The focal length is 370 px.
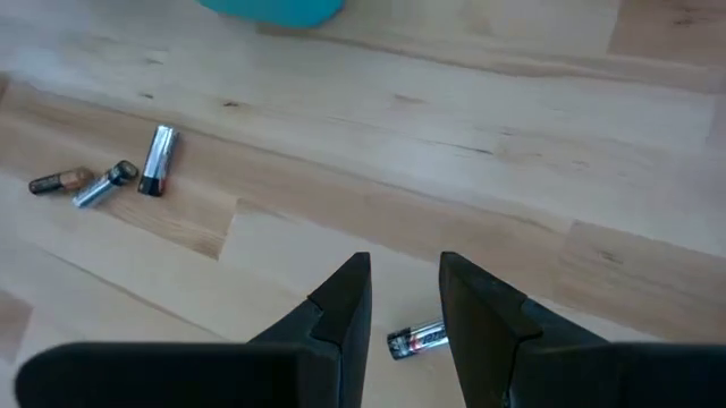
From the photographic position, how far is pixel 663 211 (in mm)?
176

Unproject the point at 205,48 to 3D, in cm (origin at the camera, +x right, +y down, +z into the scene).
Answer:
(-11.6, -11.5, 26.4)

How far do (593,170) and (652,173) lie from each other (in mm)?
26

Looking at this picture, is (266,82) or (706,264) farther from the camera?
(266,82)

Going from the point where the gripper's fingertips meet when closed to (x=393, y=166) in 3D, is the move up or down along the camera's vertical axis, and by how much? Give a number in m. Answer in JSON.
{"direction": "up", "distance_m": 0.043}

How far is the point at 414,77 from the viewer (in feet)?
0.716

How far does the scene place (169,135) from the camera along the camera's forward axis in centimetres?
25.4

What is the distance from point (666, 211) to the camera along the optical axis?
175 millimetres

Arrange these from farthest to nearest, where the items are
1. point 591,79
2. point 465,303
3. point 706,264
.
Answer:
1. point 591,79
2. point 706,264
3. point 465,303

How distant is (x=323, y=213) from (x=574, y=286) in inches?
5.51

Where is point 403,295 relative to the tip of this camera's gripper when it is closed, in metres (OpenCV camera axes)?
(0.009, 0.030, 0.096)

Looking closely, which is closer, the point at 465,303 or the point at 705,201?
the point at 465,303

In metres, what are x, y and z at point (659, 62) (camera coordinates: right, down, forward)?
(0.146, -0.073, 0.183)

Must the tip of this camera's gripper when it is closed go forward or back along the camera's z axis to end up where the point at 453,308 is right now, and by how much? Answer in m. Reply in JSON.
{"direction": "back", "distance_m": 0.019}

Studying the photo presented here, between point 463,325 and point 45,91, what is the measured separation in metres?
0.386

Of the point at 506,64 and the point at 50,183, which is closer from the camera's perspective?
the point at 506,64

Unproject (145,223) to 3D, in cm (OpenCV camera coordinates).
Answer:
(-15.7, 1.1, 26.1)

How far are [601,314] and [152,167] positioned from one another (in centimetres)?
28.2

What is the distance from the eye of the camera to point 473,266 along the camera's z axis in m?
0.095

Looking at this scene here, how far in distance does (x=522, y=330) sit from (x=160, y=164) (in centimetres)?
25.8

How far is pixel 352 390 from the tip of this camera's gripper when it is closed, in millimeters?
41

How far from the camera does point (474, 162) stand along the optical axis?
203 millimetres

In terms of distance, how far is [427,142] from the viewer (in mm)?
212

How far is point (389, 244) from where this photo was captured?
211 mm

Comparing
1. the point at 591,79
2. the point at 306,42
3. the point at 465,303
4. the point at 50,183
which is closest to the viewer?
the point at 465,303

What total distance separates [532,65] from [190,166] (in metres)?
0.226

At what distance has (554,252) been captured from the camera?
187 mm
